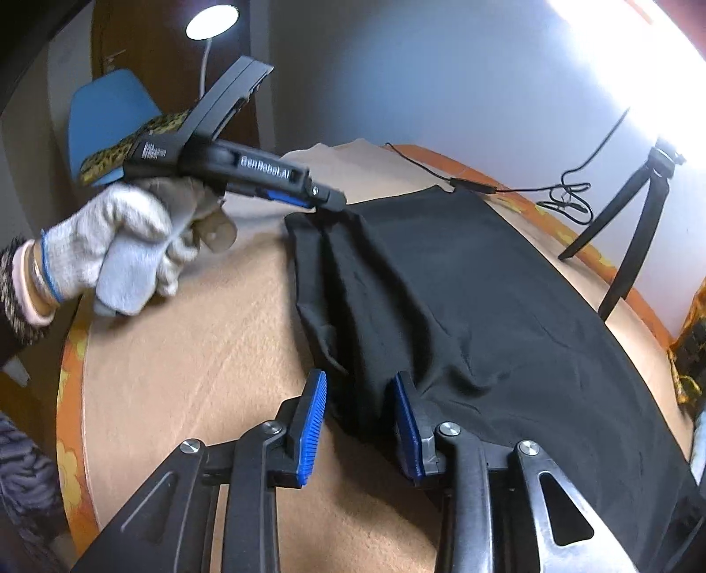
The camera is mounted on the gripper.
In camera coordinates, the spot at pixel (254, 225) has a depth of 26 cm.
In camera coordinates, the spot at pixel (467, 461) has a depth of 6 cm.
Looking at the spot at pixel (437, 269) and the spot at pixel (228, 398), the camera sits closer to the spot at pixel (228, 398).
